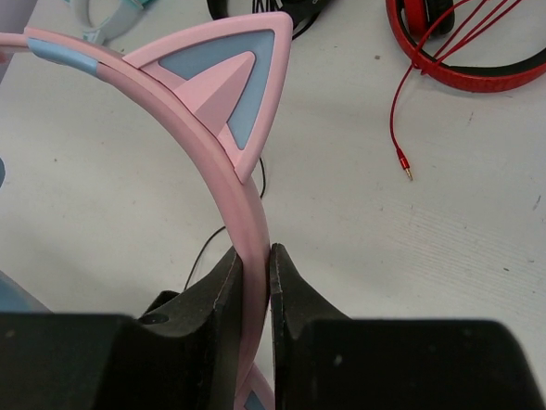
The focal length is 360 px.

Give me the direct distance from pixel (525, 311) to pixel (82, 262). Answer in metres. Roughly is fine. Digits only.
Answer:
0.56
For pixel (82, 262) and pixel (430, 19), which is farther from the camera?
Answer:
pixel (82, 262)
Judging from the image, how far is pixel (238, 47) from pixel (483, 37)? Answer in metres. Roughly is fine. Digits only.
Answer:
0.38
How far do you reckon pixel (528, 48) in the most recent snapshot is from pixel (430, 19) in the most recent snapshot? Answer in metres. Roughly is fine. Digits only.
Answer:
0.11
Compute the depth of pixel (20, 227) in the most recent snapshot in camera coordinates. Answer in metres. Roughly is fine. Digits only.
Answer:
0.61
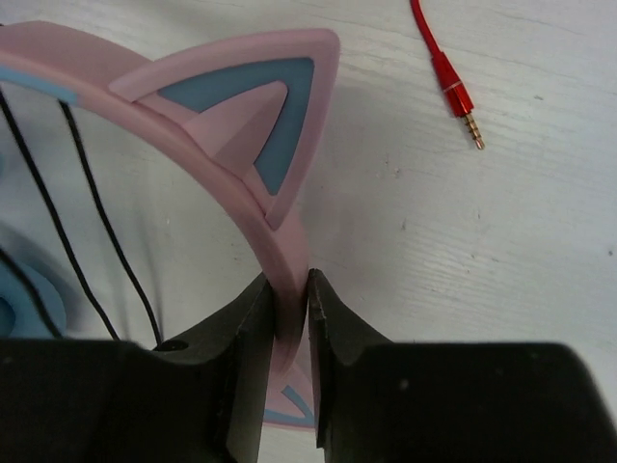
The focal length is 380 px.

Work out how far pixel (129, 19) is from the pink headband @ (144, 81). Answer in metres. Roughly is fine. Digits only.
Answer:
0.09
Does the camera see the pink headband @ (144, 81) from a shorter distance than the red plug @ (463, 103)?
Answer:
yep
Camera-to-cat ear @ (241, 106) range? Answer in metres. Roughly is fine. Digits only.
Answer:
0.09
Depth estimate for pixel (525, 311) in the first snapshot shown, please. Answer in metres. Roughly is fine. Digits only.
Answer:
0.32
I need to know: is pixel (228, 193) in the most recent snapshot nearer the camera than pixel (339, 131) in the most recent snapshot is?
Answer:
yep
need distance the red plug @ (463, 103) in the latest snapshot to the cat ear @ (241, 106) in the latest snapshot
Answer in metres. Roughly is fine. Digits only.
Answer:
0.09
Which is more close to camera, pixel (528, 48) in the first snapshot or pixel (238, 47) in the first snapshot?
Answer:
pixel (238, 47) in the first snapshot
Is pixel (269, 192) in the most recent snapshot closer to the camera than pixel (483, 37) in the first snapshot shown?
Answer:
yep
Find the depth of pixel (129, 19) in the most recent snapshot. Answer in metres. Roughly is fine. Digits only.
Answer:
0.15
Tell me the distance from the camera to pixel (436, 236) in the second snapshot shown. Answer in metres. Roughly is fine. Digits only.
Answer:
0.16
